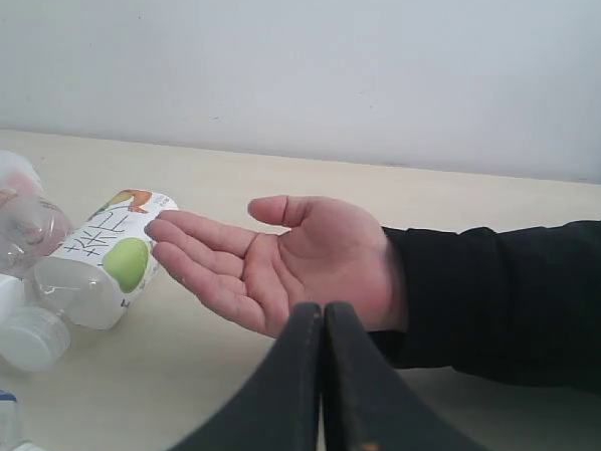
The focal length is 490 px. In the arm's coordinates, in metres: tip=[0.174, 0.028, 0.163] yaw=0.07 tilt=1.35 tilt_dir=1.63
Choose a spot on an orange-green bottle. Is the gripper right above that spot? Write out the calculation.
Orange-green bottle: pixel (102, 265)
Where the gripper would land: below the image
Gap right in the image ≈ -0.140 m
Gap up in the image ≈ 0.185 m
Image right, in the arm's axes = (cos(yaw), sin(yaw)) = (cos(0.07), sin(0.07)) = (0.998, 0.070)
Image up, in the arm's axes = (-sin(yaw), cos(yaw)) = (-0.070, 0.998)
Move = gap right × image right + gap up × image up = -0.140 × (0.998, 0.070) + 0.185 × (-0.070, 0.998) = (-0.153, 0.175) m
Target = tip + move = (0.174, 0.028) + (-0.153, 0.175) = (0.021, 0.203) m
Distance to move = √((-0.153)² + 0.175²) = 0.232 m
Lined up (within 0.02 m)? 0.232 ≥ 0.02, so no
